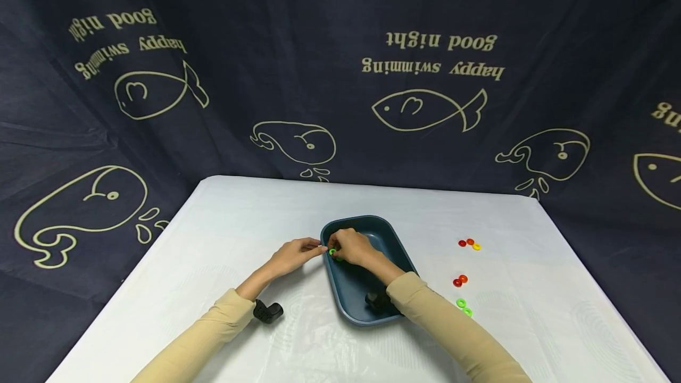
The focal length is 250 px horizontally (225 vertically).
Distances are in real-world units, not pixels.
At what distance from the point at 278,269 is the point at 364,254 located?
154mm

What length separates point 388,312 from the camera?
1.540ft

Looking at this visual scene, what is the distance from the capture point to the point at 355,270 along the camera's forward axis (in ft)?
1.78

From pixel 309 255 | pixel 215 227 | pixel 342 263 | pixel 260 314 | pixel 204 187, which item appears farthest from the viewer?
pixel 204 187

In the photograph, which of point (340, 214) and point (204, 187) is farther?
point (204, 187)

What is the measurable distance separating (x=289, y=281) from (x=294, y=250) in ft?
0.33

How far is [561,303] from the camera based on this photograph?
509 mm

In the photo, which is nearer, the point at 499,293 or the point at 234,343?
the point at 234,343

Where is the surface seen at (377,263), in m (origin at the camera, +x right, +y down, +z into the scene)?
(0.064, 0.139, 0.430)

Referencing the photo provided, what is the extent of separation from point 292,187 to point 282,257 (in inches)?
11.87

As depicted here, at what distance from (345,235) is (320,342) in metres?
0.21

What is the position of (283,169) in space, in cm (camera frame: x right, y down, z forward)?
(-16.7, -7.4, 73.0)

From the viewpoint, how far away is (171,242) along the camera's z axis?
586 millimetres

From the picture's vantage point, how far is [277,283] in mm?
516

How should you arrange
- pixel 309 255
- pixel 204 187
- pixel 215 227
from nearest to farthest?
pixel 309 255, pixel 215 227, pixel 204 187

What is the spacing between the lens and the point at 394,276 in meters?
0.41

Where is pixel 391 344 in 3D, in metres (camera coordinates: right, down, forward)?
(0.090, 0.301, 0.438)

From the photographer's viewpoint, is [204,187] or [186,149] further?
[204,187]

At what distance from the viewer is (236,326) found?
37.8cm

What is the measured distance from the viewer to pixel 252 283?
40.7cm

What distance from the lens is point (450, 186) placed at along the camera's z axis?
0.72 meters

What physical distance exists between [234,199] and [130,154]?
0.804 feet

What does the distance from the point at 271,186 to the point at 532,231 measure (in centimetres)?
70.6
